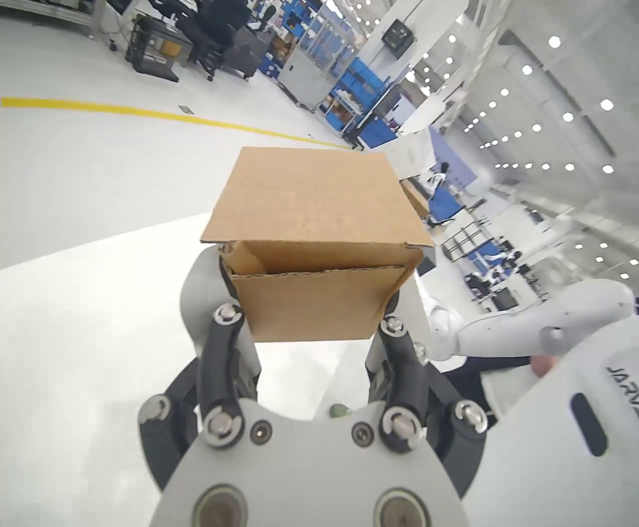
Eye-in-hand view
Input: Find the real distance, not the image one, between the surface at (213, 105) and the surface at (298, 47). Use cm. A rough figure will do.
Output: 390cm
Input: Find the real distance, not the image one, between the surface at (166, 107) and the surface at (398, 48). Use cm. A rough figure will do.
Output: 649cm
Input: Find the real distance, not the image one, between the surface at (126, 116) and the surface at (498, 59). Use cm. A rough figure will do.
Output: 914cm
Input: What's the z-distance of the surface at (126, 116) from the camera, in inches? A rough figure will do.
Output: 67in
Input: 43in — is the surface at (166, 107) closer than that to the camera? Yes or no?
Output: No
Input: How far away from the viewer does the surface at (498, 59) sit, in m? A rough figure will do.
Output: 6.00m
